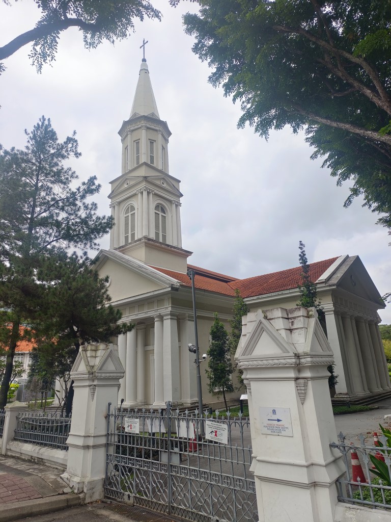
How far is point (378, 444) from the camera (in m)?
3.65
